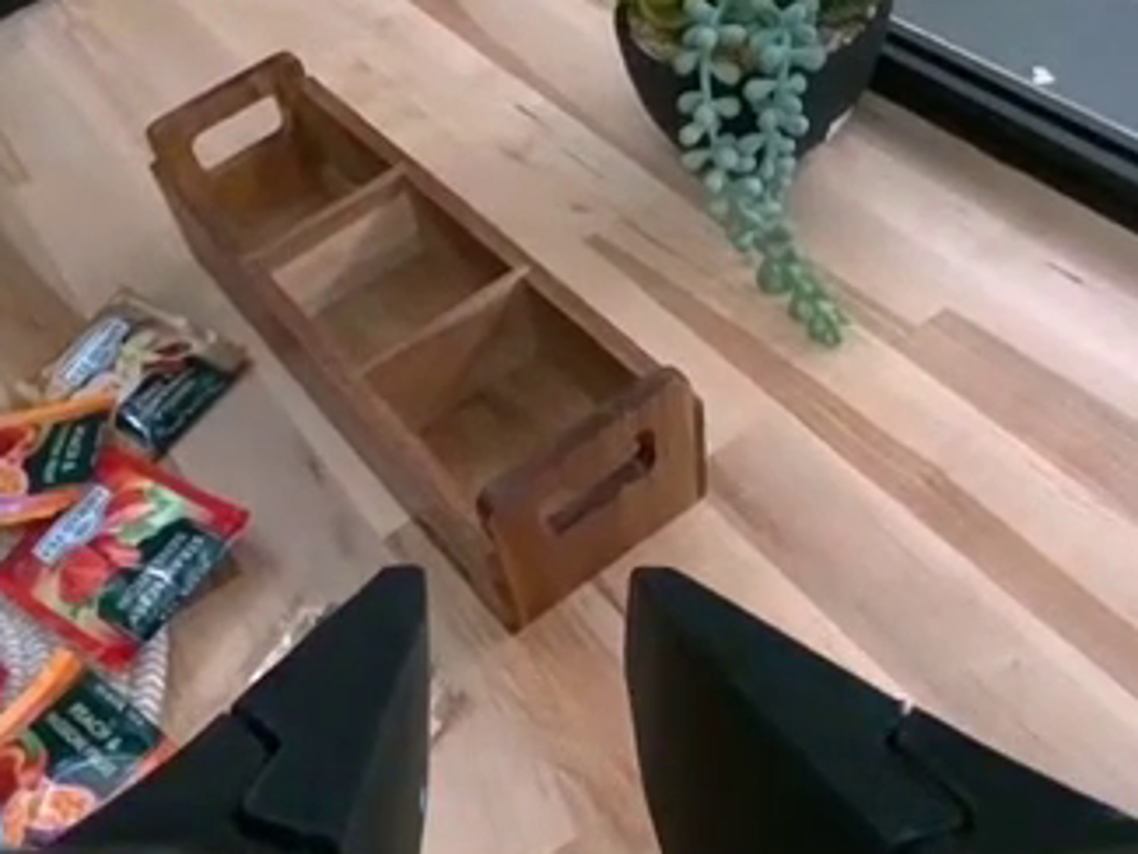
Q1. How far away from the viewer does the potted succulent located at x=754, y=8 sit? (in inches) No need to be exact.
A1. I'd estimate 15 inches.

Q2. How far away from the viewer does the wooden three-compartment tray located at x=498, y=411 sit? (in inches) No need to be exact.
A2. I'd estimate 15 inches.

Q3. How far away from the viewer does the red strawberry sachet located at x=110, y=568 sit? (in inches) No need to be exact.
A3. I'd estimate 15 inches.

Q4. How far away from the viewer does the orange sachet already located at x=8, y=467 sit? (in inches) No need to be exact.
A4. I'd estimate 16 inches.

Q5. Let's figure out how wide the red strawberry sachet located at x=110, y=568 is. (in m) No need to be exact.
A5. Maybe 0.06 meters.

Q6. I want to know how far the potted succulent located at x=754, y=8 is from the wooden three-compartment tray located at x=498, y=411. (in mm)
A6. Straight line: 164 millimeters.

